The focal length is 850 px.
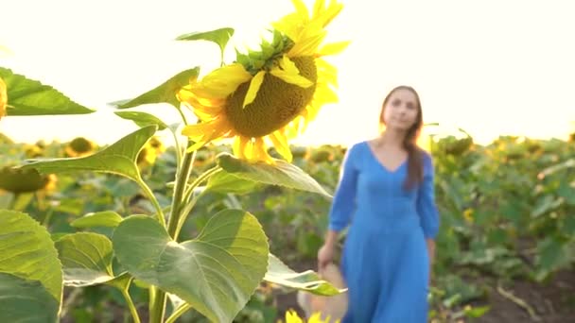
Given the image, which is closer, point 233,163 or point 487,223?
point 233,163

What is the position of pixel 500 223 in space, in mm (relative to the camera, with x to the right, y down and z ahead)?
(1765, 513, 7055)

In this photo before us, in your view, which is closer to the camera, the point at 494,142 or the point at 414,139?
the point at 414,139

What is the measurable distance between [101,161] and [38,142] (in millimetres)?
4951

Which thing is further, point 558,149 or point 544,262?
point 558,149

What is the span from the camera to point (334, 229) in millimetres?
3598

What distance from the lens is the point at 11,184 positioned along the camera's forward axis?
294 centimetres

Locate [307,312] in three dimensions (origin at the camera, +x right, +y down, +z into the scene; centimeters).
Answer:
(7, 51, 290)

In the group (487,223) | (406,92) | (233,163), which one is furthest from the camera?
(487,223)

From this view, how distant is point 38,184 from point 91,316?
926 mm

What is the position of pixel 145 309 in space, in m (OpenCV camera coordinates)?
(-0.75, 0.78, 4.47)

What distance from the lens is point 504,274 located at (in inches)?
225

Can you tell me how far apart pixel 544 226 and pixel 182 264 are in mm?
5419

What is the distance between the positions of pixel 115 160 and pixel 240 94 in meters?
0.15

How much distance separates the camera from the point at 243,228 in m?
0.78

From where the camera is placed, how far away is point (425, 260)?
3.57m

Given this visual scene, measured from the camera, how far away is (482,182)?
612 centimetres

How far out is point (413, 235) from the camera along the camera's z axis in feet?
11.6

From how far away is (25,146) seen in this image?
177 inches

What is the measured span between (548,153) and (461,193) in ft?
5.53

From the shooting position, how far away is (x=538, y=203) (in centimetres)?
563

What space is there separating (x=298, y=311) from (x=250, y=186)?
3711mm

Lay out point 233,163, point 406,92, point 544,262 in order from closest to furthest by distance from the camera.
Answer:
1. point 233,163
2. point 406,92
3. point 544,262
